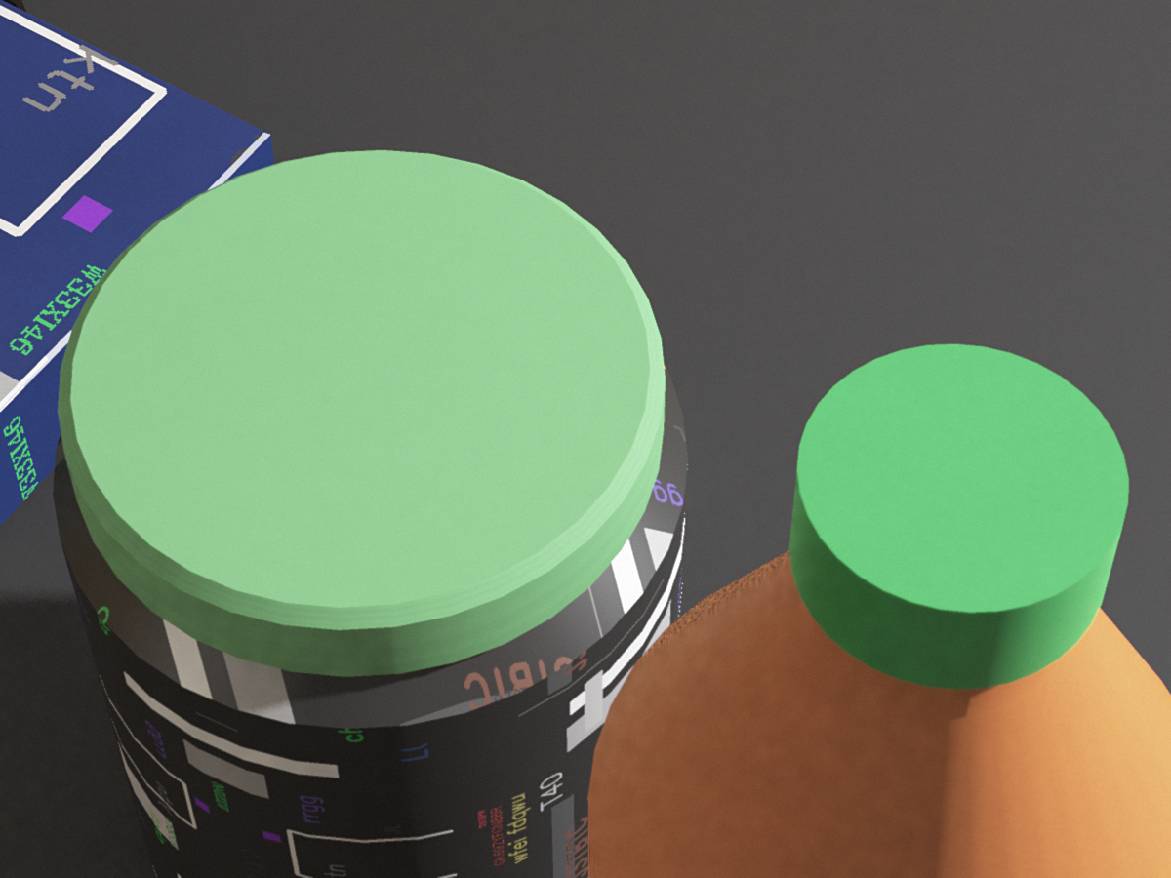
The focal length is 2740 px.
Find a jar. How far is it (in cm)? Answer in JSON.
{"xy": [368, 518], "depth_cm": 34.7}
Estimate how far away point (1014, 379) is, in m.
0.255
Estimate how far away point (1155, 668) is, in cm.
47.6
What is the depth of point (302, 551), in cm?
34.4
